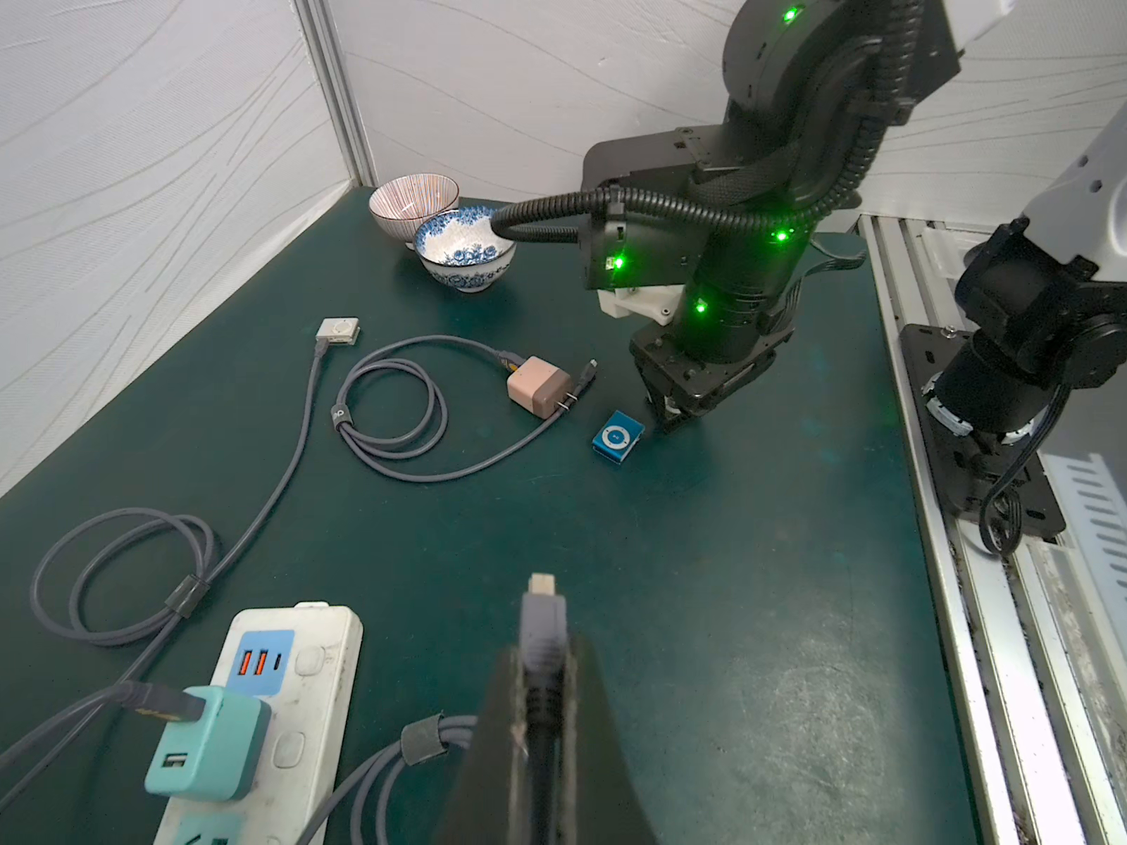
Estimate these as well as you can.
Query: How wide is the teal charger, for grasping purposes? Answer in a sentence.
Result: It measures about 1.9 in.
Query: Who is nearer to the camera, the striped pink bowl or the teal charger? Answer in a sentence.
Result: It looks like the teal charger is nearer.
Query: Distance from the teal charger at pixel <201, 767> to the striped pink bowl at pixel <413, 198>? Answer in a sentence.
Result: It comes to 23.0 in.
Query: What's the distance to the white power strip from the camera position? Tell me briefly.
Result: About 11.3 in from the camera.
